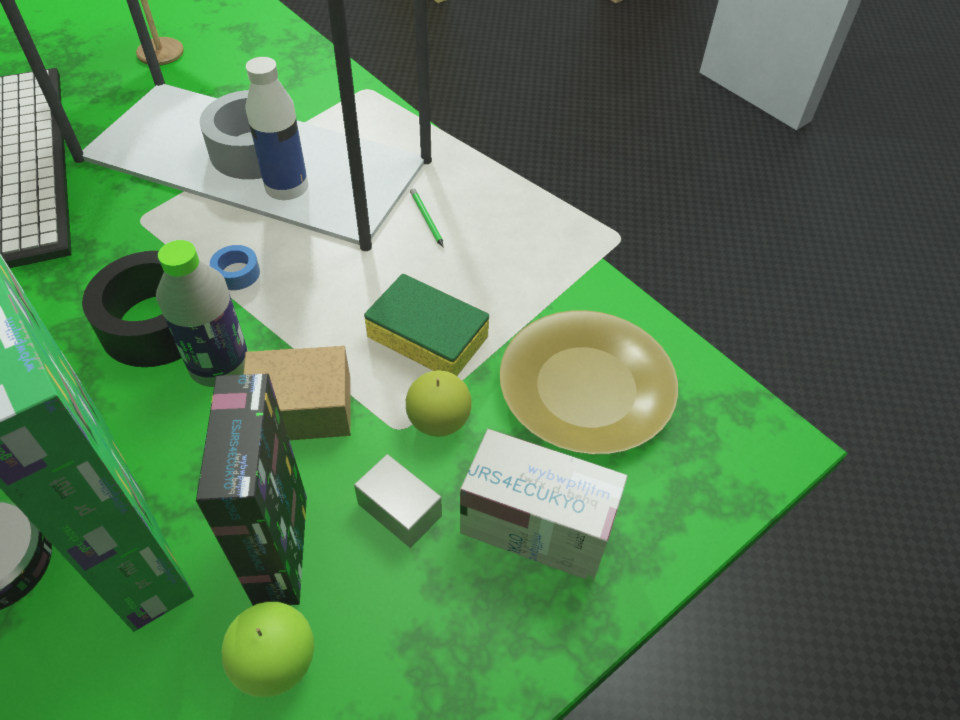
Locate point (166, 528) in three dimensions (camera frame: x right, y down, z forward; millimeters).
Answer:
(-263, 142, 670)

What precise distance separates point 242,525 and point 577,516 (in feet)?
0.795

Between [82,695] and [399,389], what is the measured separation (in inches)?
13.94

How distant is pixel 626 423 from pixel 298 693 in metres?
0.360

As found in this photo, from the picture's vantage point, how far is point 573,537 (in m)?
0.604

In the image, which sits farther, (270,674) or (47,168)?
(47,168)

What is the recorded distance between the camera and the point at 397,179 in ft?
3.087

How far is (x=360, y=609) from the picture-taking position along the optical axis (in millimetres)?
632

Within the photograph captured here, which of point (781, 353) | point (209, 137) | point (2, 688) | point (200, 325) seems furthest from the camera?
point (781, 353)

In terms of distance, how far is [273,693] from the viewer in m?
0.562

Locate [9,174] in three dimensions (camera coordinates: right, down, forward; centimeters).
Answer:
(-54.2, -21.4, 91.8)

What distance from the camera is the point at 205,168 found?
3.101 ft

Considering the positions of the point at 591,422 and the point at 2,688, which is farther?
the point at 591,422

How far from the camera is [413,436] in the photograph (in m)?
0.732

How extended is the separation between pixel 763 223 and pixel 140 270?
1.450m

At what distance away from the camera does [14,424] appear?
412 mm

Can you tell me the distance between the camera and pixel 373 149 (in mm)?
974
